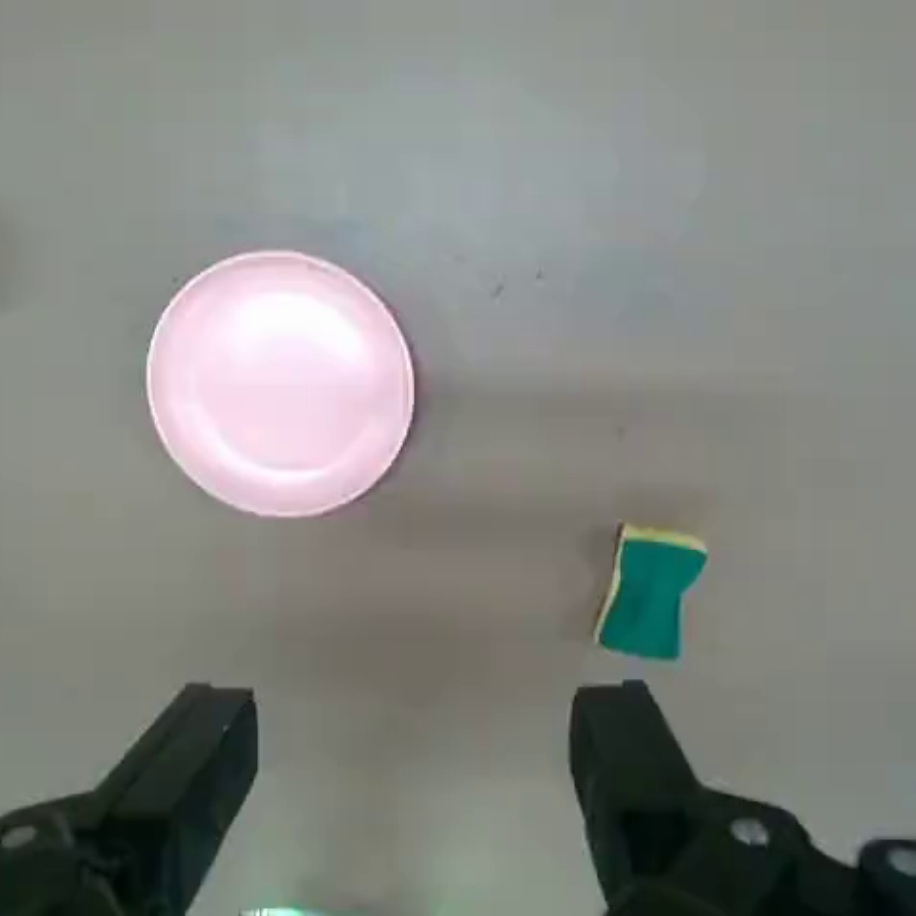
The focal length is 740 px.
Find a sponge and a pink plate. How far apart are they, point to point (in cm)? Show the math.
Sponge: pixel (651, 596), depth: about 59.1 cm
Pink plate: pixel (281, 382), depth: about 57.0 cm
Gap across the image: about 33.7 cm
Depth gap = 59.1 - 57.0 = 2.1 cm
Total distance = sqrt(gap across the image^2 + depth gap^2) = sqrt(33.7^2 + 2.1^2) = 33.8 cm
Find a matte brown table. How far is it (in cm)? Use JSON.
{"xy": [708, 231], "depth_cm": 54.7}
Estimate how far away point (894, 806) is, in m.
0.680
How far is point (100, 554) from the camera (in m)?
0.609
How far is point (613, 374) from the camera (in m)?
0.574
